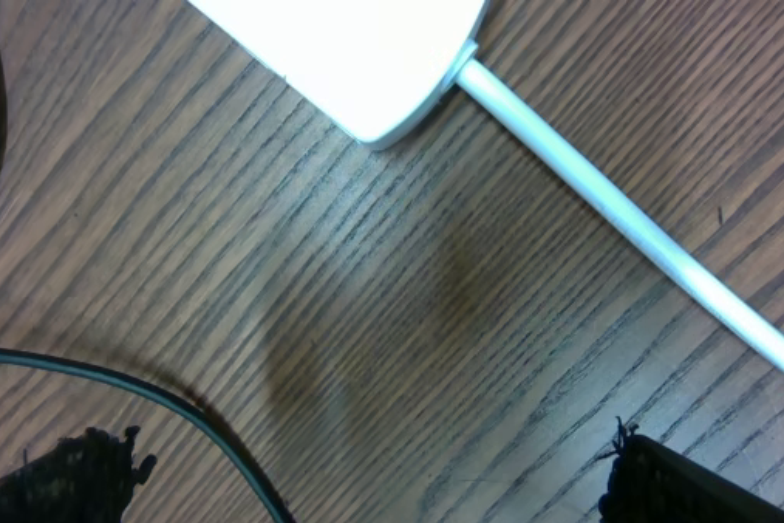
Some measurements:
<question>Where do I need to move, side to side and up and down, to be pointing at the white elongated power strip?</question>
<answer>left 0.0 inches, up 2.7 inches</answer>
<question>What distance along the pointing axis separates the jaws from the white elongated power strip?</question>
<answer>approximately 2.5 inches</answer>
